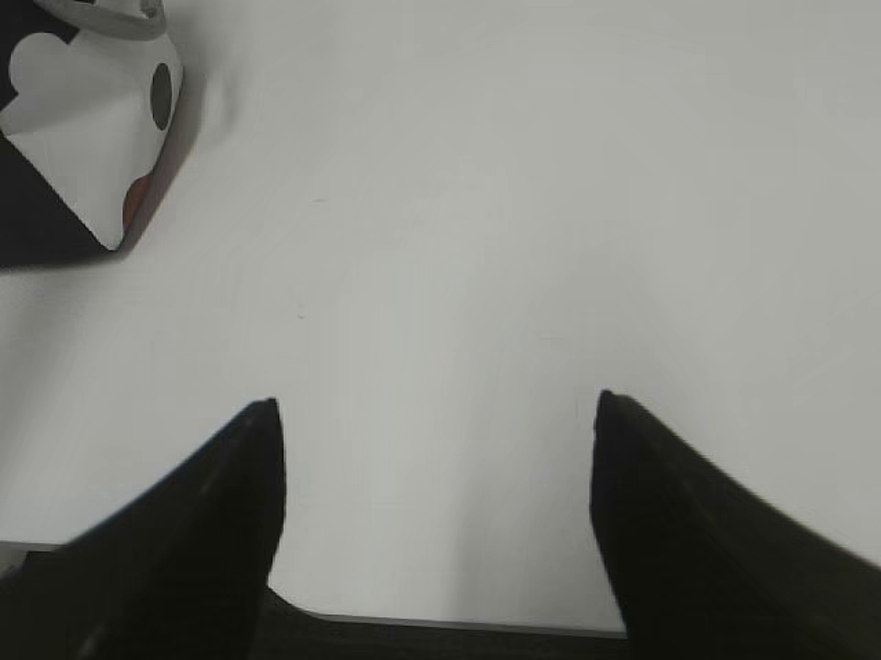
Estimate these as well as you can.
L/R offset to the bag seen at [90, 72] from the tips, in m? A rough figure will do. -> 0.21 metres to the left
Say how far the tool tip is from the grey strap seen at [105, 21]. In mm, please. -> around 397 millimetres
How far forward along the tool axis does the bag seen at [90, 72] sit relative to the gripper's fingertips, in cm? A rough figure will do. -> around 35 centimetres
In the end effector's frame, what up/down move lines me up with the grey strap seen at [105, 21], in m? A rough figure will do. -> 0.06 metres up
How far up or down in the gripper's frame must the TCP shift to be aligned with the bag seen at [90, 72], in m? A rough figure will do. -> 0.03 metres up
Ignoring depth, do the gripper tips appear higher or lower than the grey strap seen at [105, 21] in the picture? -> lower
